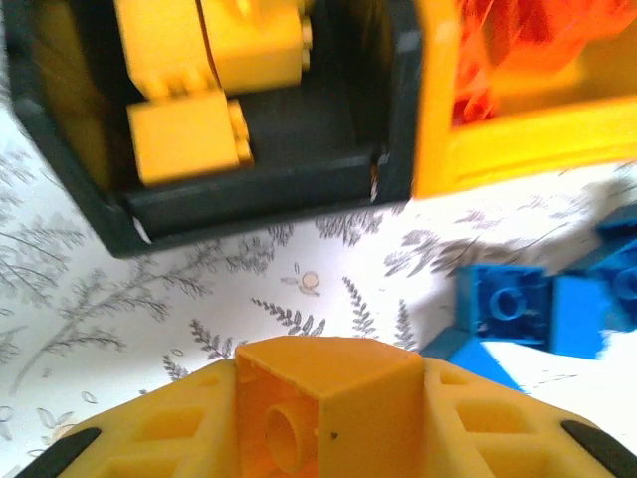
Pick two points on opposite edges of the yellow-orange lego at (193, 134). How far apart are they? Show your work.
Physical size ≈ 4.4 cm
Edge pixels: (134, 146), (246, 125)
Apparent size = √((246 - 134)² + (146 - 125)²) = 114 px
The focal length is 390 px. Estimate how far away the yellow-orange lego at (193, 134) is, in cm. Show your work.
Depth = focal length × physical size / apparent size = 390 × 4.4 / 114 = 15.1 cm
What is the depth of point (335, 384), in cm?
7.1
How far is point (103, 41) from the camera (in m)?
0.156
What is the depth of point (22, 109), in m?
0.107
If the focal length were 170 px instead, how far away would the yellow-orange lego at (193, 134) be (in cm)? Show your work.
Depth = focal length × physical size / apparent size = 170 × 4.4 / 114 = 6.6 cm
